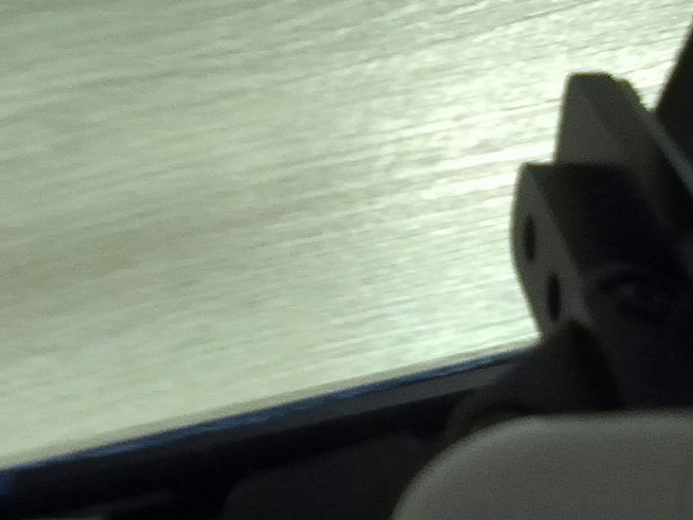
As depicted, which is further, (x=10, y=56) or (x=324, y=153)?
(x=324, y=153)

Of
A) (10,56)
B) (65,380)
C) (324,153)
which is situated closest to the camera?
(10,56)

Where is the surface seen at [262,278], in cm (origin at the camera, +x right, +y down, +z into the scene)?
(-2.3, 0.5, 30.9)

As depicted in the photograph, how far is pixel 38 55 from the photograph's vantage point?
0.871 ft

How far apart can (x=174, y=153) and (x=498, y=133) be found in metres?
0.08

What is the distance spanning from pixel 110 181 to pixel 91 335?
0.155 ft

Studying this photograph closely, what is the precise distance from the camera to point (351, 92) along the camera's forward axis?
0.29 meters

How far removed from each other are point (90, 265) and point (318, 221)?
0.202ft

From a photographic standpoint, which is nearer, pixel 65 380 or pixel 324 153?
pixel 324 153

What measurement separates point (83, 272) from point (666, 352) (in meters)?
0.21

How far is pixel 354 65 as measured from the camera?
28.2 centimetres

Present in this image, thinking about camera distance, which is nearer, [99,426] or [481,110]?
[481,110]

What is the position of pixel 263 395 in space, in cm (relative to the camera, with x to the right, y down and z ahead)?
(-2.4, 3.8, 32.9)

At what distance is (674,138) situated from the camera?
0.14m

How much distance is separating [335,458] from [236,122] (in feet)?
0.61

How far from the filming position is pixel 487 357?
0.34m

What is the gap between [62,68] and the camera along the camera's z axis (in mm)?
268

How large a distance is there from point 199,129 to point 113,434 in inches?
3.86

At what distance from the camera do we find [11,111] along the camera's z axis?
0.27 m

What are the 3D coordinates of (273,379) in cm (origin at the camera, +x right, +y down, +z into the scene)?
(-2.1, 3.4, 32.7)

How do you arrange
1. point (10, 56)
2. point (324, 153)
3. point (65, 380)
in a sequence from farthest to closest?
point (65, 380) → point (324, 153) → point (10, 56)

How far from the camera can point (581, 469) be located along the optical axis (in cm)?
8.0

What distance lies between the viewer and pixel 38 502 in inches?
13.19
